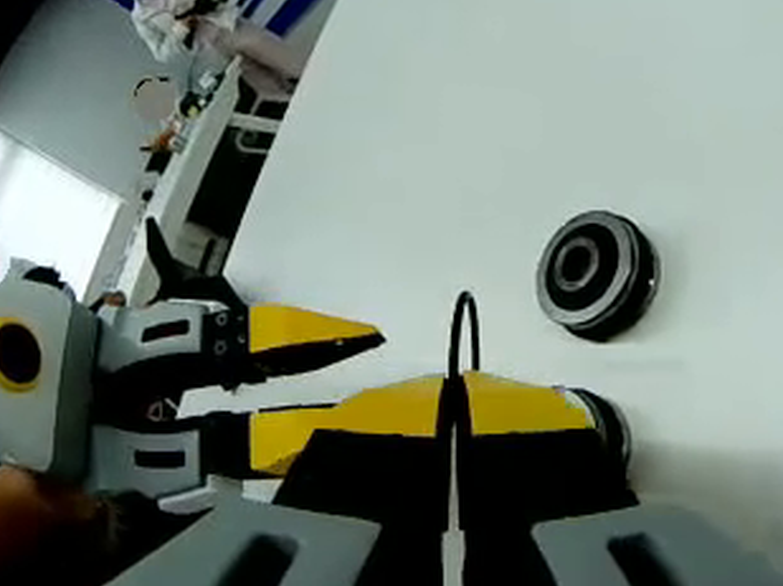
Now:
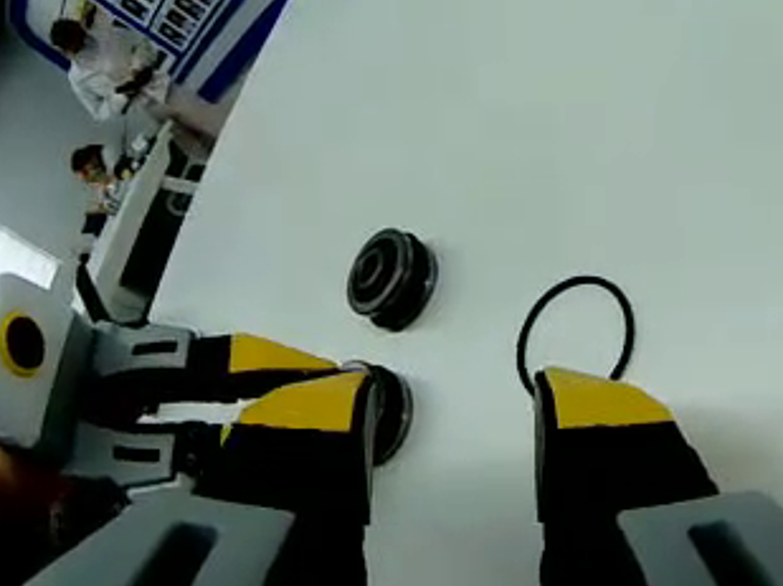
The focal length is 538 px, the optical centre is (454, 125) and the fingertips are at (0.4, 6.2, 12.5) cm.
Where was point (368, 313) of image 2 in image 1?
[576, 321]
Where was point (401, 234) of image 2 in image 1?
[614, 219]
